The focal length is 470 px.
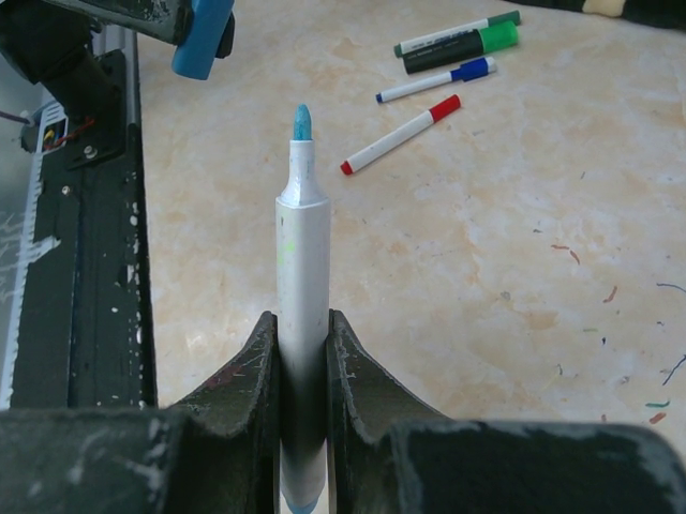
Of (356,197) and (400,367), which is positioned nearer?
(400,367)

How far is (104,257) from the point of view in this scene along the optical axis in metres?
0.419

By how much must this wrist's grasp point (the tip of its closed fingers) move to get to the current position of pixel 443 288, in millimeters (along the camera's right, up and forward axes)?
(83, -1, 189)

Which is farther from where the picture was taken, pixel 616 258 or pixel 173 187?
pixel 173 187

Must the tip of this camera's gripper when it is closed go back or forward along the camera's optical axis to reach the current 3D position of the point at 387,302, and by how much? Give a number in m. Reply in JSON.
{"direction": "forward", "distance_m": 0.193}

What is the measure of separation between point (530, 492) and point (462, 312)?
0.995 feet

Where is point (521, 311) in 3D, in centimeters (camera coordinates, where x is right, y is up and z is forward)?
(12.0, -3.7, 31.8)

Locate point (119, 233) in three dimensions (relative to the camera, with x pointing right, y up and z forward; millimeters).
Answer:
(-214, 22, 432)

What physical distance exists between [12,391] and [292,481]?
1.170 feet

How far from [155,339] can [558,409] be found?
294 millimetres

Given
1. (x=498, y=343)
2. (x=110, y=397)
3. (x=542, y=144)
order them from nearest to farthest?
(x=498, y=343), (x=110, y=397), (x=542, y=144)

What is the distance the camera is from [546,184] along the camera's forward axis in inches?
14.33

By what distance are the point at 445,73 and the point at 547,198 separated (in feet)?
0.524

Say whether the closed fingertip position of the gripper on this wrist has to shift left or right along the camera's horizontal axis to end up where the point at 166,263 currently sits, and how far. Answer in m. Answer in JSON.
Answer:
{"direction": "left", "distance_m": 0.145}

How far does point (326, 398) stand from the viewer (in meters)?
0.117

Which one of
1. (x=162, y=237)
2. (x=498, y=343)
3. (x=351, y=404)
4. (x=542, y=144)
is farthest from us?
(x=162, y=237)

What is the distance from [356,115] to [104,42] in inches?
16.40

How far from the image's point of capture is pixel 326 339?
116 mm

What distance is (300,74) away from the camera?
49.6 centimetres

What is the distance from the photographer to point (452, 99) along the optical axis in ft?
1.364

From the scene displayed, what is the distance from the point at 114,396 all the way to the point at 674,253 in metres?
0.413

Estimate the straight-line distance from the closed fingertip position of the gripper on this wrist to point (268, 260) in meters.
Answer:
0.240

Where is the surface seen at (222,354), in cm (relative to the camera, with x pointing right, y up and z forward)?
(-9.2, -7.5, 34.8)

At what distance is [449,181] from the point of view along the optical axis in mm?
385

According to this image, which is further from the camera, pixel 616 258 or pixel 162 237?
pixel 162 237

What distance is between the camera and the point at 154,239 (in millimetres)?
422

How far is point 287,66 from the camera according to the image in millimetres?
508
